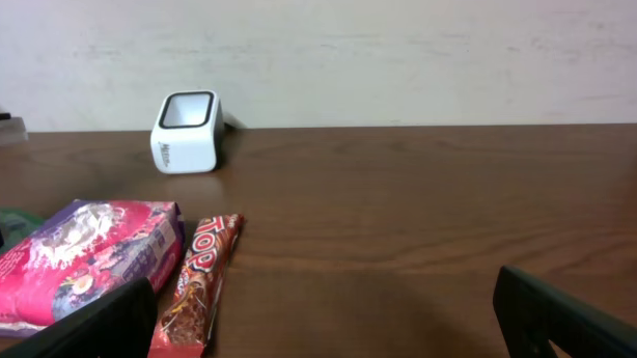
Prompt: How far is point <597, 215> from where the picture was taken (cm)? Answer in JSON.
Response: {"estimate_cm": 37.1}

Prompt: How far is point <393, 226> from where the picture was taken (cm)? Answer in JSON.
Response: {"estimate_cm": 36.8}

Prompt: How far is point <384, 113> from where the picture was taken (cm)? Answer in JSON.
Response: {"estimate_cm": 58.0}

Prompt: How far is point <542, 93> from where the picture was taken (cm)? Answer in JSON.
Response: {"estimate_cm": 54.6}

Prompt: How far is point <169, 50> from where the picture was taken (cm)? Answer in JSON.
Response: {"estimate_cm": 54.7}

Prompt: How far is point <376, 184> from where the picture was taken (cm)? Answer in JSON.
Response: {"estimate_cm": 44.1}

